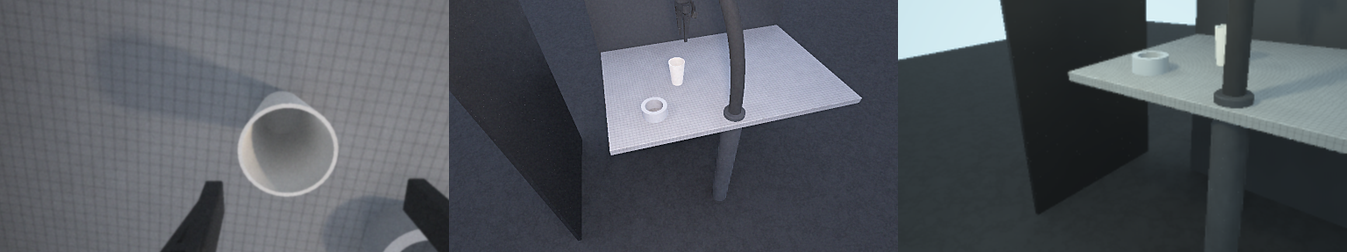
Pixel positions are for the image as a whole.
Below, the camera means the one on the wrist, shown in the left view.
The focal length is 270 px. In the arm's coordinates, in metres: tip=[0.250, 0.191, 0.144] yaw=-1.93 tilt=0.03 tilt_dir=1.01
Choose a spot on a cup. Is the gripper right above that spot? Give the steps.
Cup: pixel (287, 147)
Going straight down, the gripper lands at: (287, 102)
Error right in the image ≈ 0.003 m
Error up in the image ≈ -0.057 m
Image right, in the arm's axes = (cos(yaw), sin(yaw)) = (cos(-1.93), sin(-1.93)) = (-0.352, -0.936)
Image up, in the arm's axes = (-sin(yaw), cos(yaw)) = (0.936, -0.352)
Move = error right * image right + error up * image up = 0.003 * (-0.352, -0.936) + (-0.057) * (0.936, -0.352) = (-0.054, 0.017) m
Target = tip + move = (0.250, 0.191) + (-0.054, 0.017) = (0.196, 0.208) m
Distance to move = sqrt((-0.054)^2 + 0.017^2) = 0.057 m
Lined up (within 0.02 m)? 0.057 >= 0.02, so no
